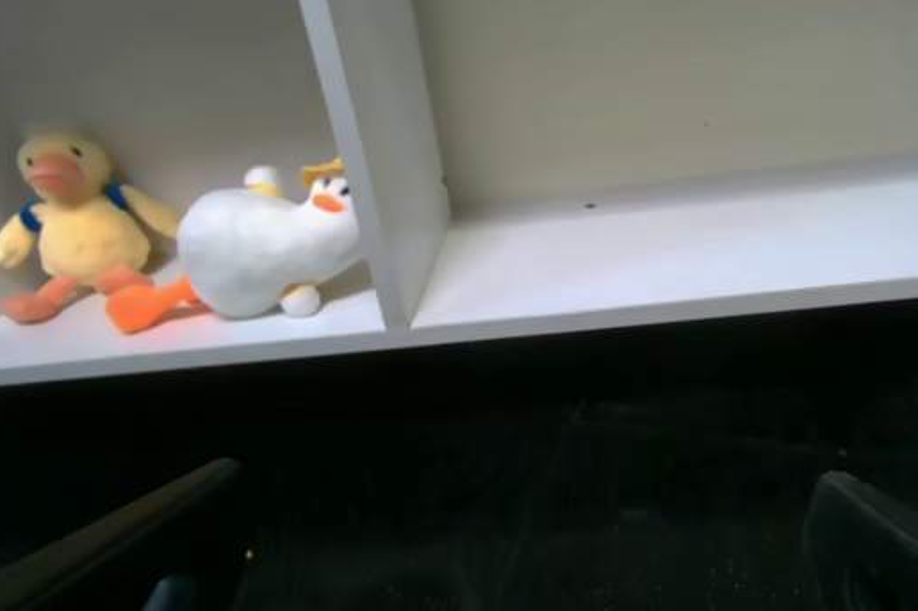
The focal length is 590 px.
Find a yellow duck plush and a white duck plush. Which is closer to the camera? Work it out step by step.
Yellow duck plush: at (91, 237), depth ~ 39.8 cm
White duck plush: at (266, 246), depth ~ 32.8 cm
Compare the depths: 32.8 < 39.8
Answer: white duck plush
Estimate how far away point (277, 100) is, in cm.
41.0
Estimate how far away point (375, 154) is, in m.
0.30
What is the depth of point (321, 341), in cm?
32.3
